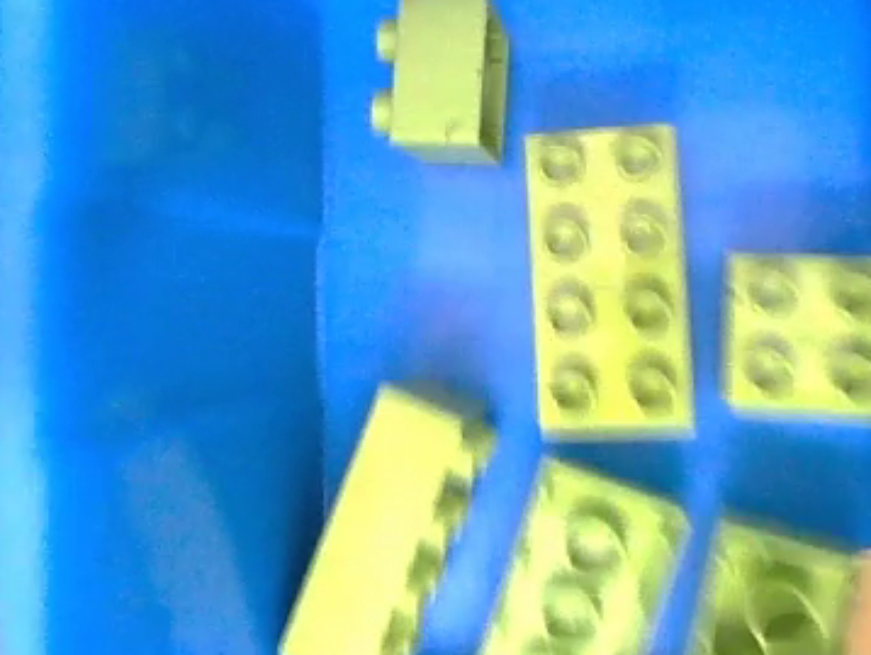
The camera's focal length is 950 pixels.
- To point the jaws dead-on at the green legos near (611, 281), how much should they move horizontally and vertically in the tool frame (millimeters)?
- It's 42 millimeters right and 21 millimeters down in the gripper's frame.
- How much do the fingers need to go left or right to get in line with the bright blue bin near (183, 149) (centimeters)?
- 4.0 centimeters left, roughly.
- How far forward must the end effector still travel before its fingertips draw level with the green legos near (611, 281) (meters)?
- 0.108 meters from the fingertips.
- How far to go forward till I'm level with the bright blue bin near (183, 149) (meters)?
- 0.091 meters more.
